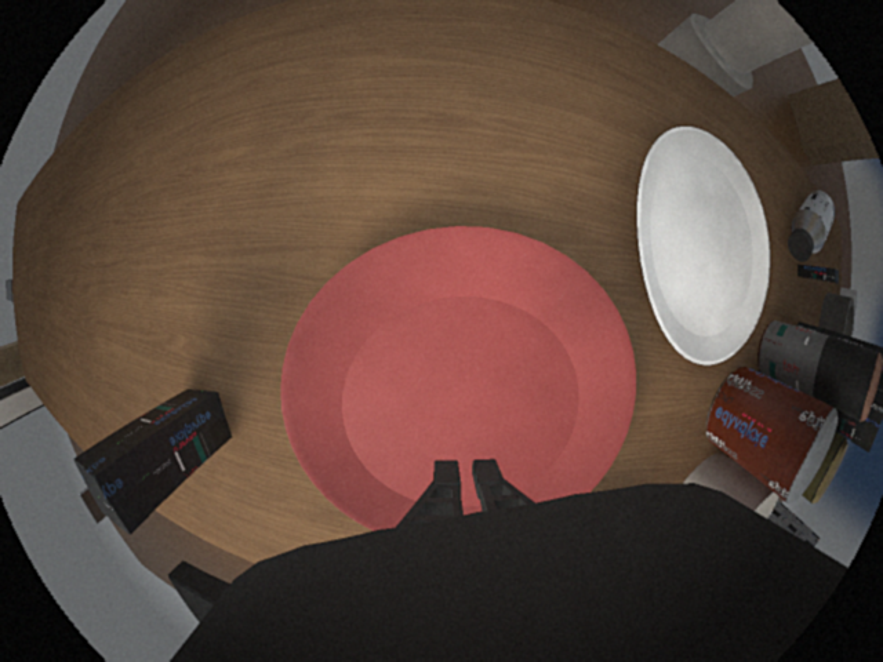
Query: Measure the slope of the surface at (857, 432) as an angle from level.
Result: about 90 deg
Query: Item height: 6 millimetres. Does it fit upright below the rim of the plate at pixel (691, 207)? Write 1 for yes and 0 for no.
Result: 1
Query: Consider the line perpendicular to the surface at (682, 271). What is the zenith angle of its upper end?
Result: about 0 deg
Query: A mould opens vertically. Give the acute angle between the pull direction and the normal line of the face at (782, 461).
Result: about 90 deg
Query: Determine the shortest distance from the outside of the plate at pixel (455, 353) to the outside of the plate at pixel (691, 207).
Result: about 25 millimetres
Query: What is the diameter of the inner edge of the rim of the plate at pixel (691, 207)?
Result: about 163 millimetres
